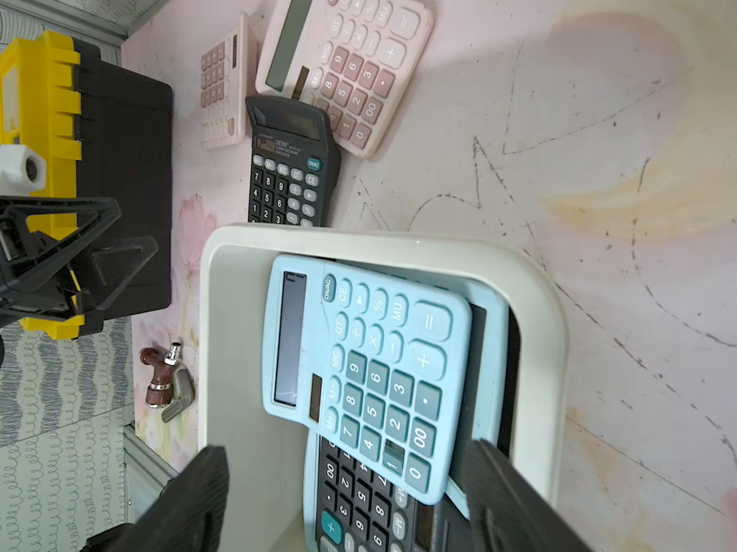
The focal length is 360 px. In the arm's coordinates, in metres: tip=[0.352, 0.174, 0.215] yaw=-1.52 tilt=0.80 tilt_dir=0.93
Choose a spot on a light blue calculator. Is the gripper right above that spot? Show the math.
Light blue calculator: pixel (366, 336)
Spot straight below the gripper: (480, 367)
Offset right in the picture ≈ -0.072 m
Offset up in the picture ≈ 0.006 m
Picture right, in the arm's axes = (cos(yaw), sin(yaw)) = (cos(-1.52), sin(-1.52)) = (0.051, -0.999)
Picture up, in the arm's axes = (-sin(yaw), cos(yaw)) = (0.999, 0.051)
Move = offset right × picture right + offset up × picture up = -0.072 × (0.051, -0.999) + 0.006 × (0.999, 0.051) = (0.002, 0.072) m
Goal = tip + move = (0.352, 0.174) + (0.002, 0.072) = (0.354, 0.246) m
Length of the move = √(0.002² + 0.072²) = 0.072 m
Lined up (within 0.02 m)? 0.072 ≥ 0.02, so no
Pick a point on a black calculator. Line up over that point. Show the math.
Black calculator: pixel (295, 152)
Spot straight below the gripper: (480, 367)
Offset right in the picture ≈ -0.194 m
Offset up in the picture ≈ 0.150 m
Picture right, in the arm's axes = (cos(yaw), sin(yaw)) = (cos(-1.52), sin(-1.52)) = (0.051, -0.999)
Picture up, in the arm's axes = (-sin(yaw), cos(yaw)) = (0.999, 0.051)
Move = offset right × picture right + offset up × picture up = -0.194 × (0.051, -0.999) + 0.150 × (0.999, 0.051) = (0.140, 0.201) m
Goal = tip + move = (0.352, 0.174) + (0.140, 0.201) = (0.492, 0.375) m
Length of the move = √(0.140² + 0.201²) = 0.245 m
Lined up before moving (within 0.02 m)? 0.245 ≥ 0.02, so no
